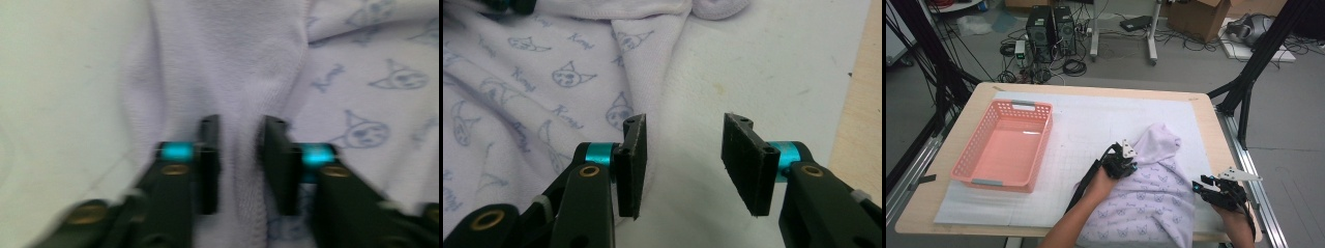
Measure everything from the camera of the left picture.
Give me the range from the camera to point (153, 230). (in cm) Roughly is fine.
5 cm

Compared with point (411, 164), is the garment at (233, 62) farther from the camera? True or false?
true

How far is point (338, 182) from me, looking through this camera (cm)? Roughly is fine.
7 cm

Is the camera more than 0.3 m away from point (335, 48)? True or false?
false

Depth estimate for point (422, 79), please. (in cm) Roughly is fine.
12 cm

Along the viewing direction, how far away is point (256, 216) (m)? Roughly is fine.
0.09 m

